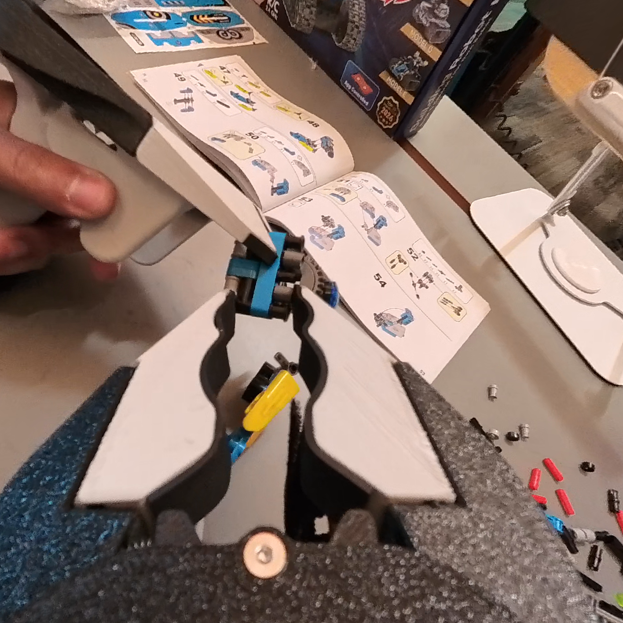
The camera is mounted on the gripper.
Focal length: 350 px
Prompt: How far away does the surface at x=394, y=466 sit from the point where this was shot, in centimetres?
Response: 6.9

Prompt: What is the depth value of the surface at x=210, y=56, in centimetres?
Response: 37.3

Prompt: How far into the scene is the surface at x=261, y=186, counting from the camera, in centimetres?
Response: 28.2

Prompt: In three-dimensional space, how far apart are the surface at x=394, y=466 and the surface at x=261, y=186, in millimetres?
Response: 255

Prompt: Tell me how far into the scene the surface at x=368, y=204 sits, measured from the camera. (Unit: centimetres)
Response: 32.7

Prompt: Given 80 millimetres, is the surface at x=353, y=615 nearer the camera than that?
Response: yes

